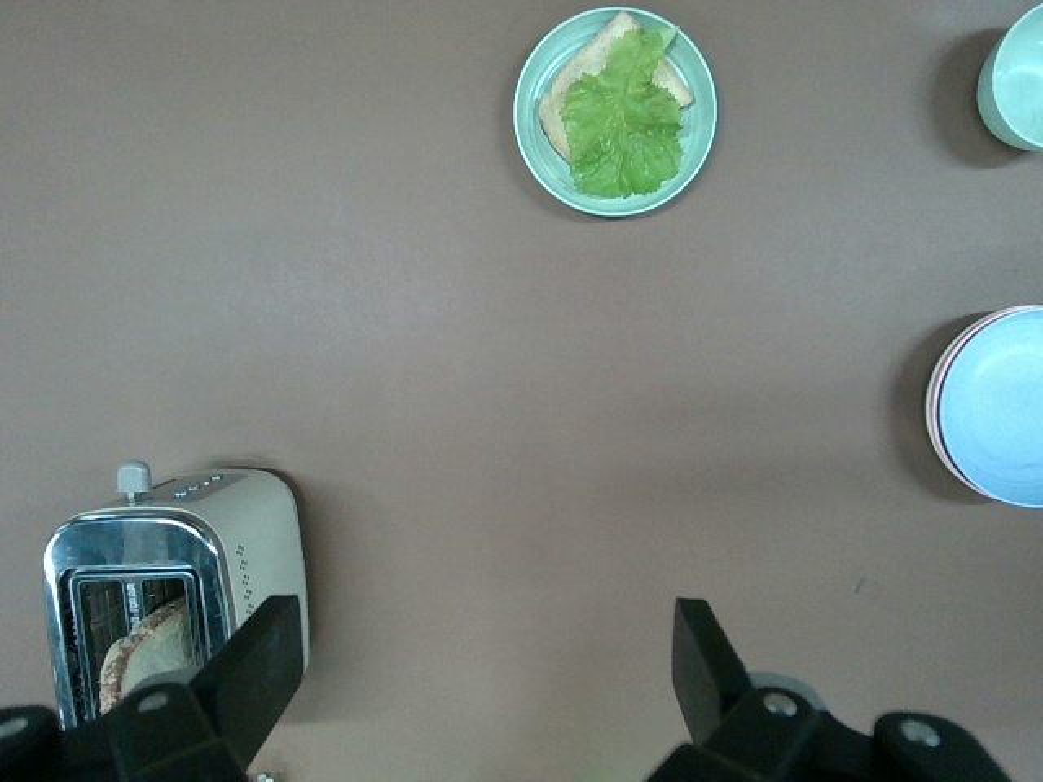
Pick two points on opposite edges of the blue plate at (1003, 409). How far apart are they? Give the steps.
Actual size ≈ 17.5 cm
Edge pixels: (990, 323), (990, 496)
Size in the image = 496 − 323 = 173 px
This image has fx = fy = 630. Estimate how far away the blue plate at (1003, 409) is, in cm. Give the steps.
Distance = focal length × actual size / size in the image = 630 × 17.5 / 173 = 63.7 cm
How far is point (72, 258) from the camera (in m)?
0.655
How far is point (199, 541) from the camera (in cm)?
51.2
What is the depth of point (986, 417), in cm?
64.3
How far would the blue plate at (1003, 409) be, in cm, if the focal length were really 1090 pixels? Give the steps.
Distance = focal length × actual size / size in the image = 1090 × 17.5 / 173 = 110.3 cm
